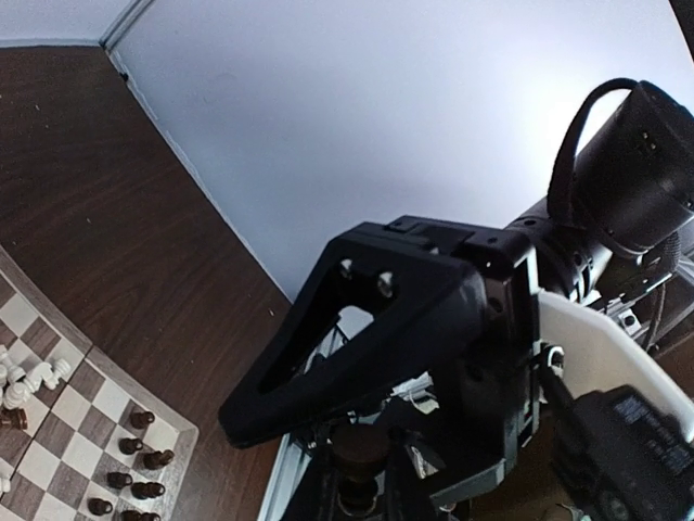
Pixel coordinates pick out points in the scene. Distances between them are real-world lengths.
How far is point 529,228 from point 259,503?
424 mm

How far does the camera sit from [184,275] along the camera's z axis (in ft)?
1.534

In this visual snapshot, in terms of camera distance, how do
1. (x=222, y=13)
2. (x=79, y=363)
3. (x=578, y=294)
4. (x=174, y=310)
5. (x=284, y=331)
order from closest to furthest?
1. (x=284, y=331)
2. (x=578, y=294)
3. (x=79, y=363)
4. (x=174, y=310)
5. (x=222, y=13)

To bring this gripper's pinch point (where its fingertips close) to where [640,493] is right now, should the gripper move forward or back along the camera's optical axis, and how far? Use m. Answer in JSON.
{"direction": "back", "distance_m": 0.037}

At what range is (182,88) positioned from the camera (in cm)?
56.5

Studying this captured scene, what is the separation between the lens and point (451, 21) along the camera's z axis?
482mm

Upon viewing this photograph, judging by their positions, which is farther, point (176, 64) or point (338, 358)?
point (176, 64)

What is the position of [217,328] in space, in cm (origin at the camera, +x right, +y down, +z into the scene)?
(-19.3, 7.9, 47.8)

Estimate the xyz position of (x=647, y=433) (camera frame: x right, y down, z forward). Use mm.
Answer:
(72, 40, 64)

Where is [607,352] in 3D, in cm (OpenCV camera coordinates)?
(7.7, 2.5, 9.2)

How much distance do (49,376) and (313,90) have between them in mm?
545

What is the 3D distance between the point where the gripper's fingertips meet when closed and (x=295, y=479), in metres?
0.435

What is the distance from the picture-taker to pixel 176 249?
474 millimetres

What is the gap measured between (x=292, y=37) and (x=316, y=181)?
258 millimetres

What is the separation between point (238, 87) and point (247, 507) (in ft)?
2.092

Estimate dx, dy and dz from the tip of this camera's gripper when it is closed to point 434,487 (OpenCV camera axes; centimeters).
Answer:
(2.9, 3.2, 3.1)

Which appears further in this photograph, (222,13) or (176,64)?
(176,64)

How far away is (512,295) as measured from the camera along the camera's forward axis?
0.347ft

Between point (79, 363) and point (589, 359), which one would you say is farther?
point (79, 363)

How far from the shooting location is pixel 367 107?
56.3 cm

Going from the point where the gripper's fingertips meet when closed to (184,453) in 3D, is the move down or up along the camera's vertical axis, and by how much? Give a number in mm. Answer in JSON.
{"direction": "down", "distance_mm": 130}

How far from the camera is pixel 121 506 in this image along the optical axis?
222 mm

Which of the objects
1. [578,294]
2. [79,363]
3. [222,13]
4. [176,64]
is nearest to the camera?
[578,294]

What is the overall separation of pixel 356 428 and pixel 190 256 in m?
0.476

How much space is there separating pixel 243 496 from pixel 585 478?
40.4 centimetres

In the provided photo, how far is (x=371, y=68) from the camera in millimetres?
533

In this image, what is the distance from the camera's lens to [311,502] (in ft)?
0.214
